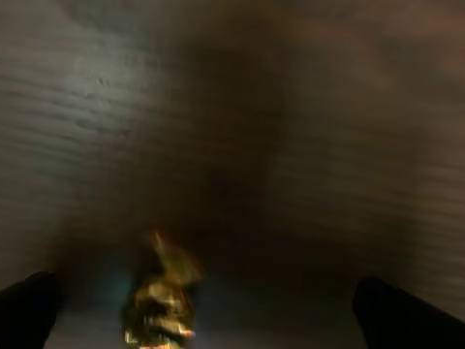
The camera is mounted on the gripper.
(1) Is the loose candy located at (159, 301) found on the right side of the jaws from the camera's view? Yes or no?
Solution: no
